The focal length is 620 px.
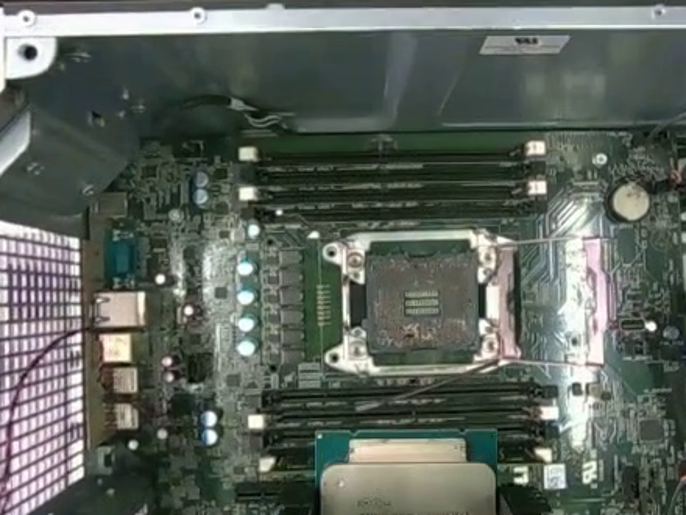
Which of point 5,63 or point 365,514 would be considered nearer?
point 365,514

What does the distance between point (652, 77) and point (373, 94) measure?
0.118 metres

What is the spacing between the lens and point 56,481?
10.37 inches

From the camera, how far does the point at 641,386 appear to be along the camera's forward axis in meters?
0.325

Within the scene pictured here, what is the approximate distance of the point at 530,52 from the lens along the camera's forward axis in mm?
231

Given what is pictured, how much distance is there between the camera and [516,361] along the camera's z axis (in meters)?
0.326

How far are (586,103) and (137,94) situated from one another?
0.206 meters

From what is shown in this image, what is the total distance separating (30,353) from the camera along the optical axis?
0.245 m

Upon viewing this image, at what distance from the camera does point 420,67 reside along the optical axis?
23.9 centimetres

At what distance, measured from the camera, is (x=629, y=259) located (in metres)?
0.329

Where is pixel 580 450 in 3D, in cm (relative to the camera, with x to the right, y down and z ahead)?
(12.8, 10.3, 32.3)

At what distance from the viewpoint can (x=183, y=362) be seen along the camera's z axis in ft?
1.079

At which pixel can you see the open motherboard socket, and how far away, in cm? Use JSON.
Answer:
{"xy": [420, 301], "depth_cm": 32.6}

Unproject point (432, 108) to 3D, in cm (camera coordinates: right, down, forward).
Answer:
(4.3, -7.1, 29.5)

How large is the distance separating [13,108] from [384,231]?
0.187 metres

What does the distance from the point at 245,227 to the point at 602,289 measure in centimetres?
19.5

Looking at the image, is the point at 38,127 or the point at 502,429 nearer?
the point at 38,127

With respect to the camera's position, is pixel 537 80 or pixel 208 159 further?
pixel 208 159
